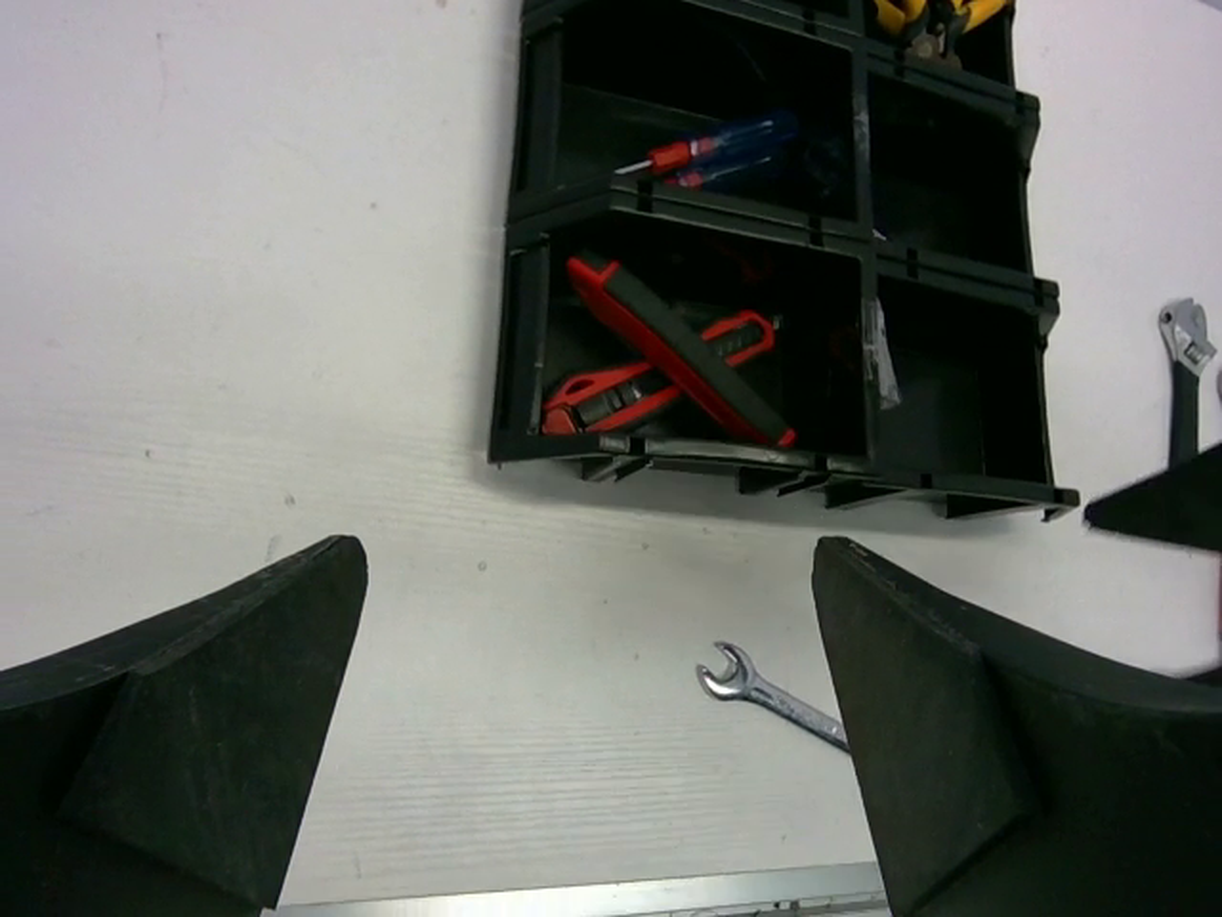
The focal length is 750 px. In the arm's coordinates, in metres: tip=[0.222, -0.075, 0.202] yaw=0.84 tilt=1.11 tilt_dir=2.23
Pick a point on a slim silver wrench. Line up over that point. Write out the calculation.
Slim silver wrench: pixel (739, 682)
Spot straight below the gripper: (455, 589)
Gap right in the image ~ 0.148 m
Gap up in the image ~ -0.048 m
Image right, in the arm's axes = (cos(yaw), sin(yaw)) = (cos(0.84), sin(0.84)) = (0.667, 0.745)
Image up, in the arm's axes = (-sin(yaw), cos(yaw)) = (-0.745, 0.667)
Move = gap right * image right + gap up * image up = 0.148 * (0.667, 0.745) + (-0.048) * (-0.745, 0.667) = (0.134, 0.078) m
Goal = tip + move = (0.222, -0.075) + (0.134, 0.078) = (0.356, 0.003) m
Length of the move = sqrt(0.134**2 + 0.078**2) = 0.155 m
Lined up before the move (within 0.02 m)? 0.155 >= 0.02, so no
